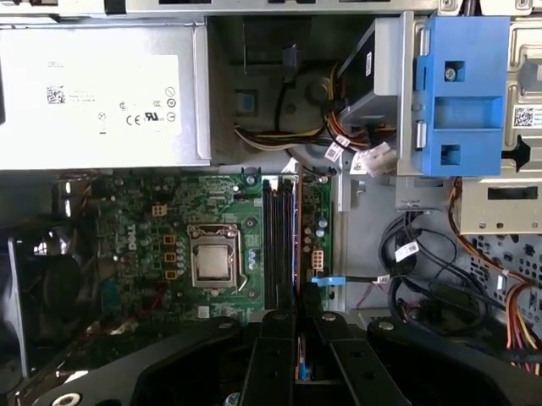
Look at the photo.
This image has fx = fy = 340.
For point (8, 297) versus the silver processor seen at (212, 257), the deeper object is the silver processor seen at (212, 257).
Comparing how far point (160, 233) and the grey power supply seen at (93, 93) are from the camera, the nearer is the grey power supply seen at (93, 93).
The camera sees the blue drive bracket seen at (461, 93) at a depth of 6.9 inches.
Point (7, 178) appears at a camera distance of 8.7 inches.
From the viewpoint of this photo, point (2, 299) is 8.1 inches away.
